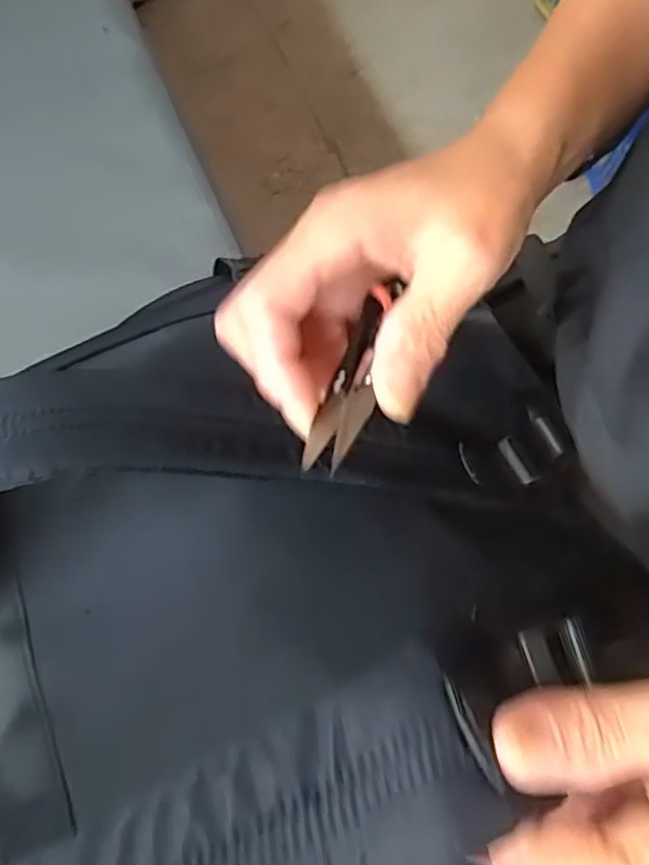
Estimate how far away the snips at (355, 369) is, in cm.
21.6
